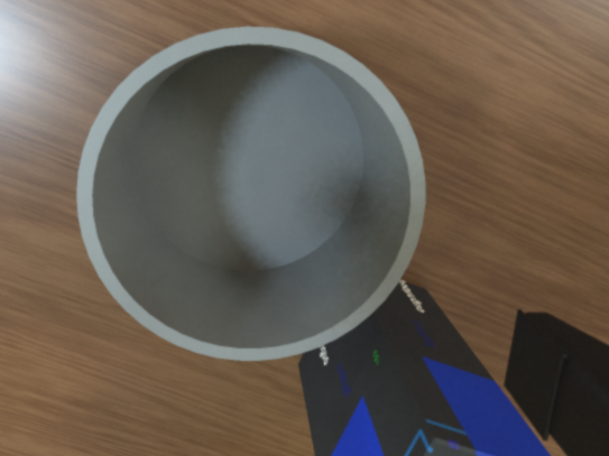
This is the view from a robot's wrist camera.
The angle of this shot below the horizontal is 69 deg.
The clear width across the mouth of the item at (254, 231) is 10 centimeters.
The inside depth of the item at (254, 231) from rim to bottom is 6 centimeters.
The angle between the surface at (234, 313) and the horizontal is 89 deg.
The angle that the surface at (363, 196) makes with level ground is 88 deg.
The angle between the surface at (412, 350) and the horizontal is 90 deg.
